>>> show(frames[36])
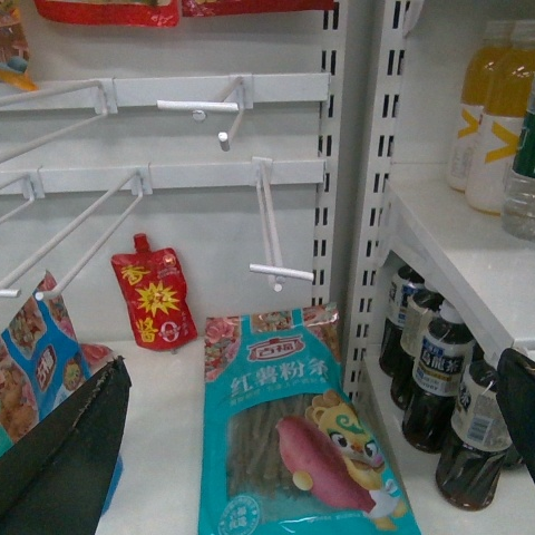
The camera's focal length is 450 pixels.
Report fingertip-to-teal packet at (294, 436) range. 39.5 cm.
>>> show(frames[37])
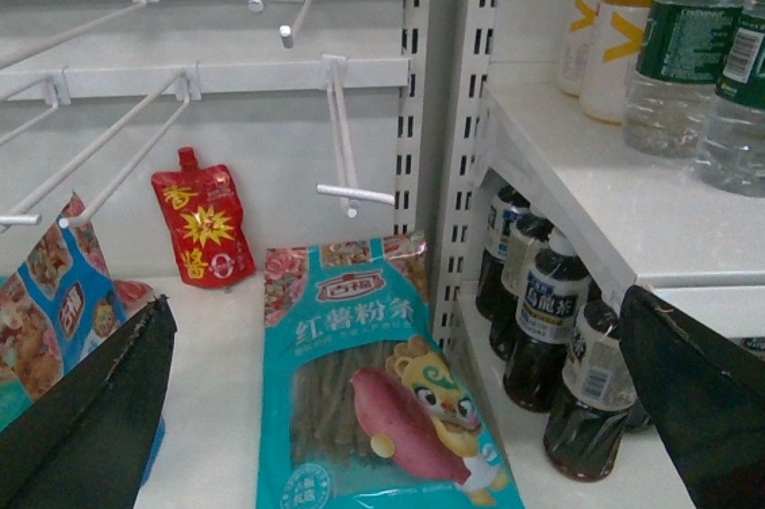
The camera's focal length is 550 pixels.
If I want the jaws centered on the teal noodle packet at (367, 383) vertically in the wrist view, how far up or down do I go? 31.0 cm down.
